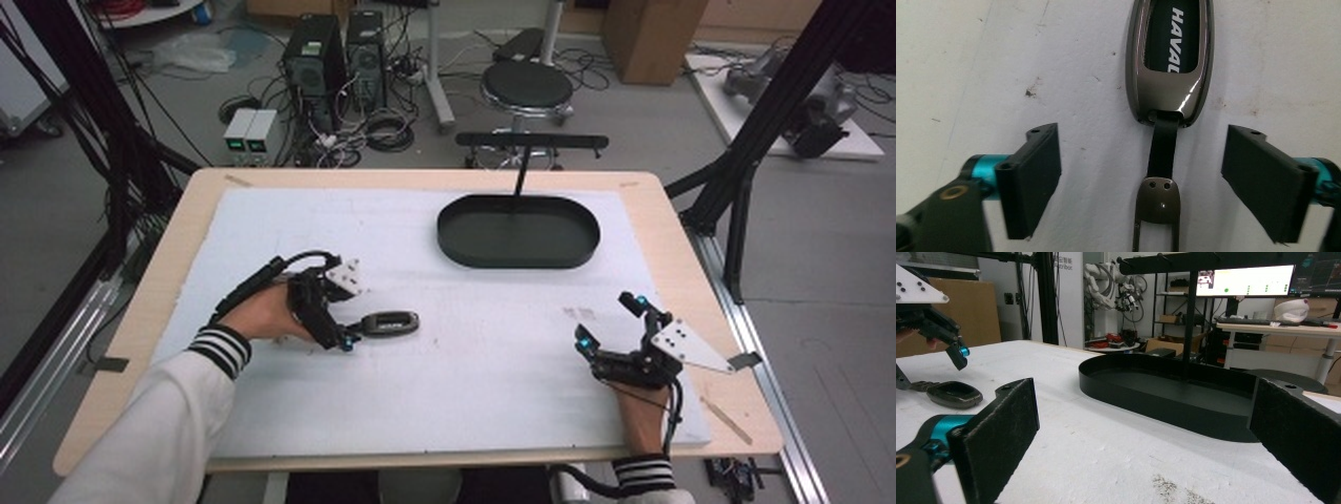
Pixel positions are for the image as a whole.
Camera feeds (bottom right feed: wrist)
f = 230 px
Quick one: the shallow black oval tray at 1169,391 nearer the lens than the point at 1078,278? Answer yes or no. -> Yes
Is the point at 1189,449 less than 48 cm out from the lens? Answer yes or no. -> Yes
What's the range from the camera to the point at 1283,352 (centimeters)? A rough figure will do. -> 180 cm
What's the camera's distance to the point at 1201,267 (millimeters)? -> 305 mm
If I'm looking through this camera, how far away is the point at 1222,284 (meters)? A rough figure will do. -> 1.54 m
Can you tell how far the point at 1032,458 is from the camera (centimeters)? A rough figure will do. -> 20 cm
